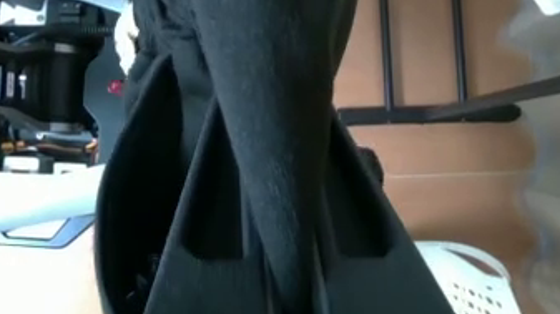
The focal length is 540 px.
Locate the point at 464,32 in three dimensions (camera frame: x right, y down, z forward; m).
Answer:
(0.393, -0.269, 1.171)

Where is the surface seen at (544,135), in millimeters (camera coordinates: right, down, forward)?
(558, -49, 1192)

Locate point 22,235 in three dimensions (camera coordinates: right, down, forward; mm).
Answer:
(-523, 159, 1056)

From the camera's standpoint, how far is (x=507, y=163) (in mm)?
1198

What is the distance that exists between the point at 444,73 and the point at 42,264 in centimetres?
100.4

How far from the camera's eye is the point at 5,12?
0.981 metres

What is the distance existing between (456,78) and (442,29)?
0.111 meters

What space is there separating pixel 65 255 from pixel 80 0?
59.8 cm

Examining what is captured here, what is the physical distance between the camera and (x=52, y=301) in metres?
1.233

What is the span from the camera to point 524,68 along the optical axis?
1.179m

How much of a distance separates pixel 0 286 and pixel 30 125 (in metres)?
0.470

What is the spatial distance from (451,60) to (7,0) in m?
0.921

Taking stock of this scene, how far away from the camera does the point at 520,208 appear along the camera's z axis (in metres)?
1.205

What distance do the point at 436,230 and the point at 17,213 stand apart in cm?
86.1

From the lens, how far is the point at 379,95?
118.5cm

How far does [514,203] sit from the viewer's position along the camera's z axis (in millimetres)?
1204

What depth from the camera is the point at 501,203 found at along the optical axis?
1203mm

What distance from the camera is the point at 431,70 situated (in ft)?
3.848
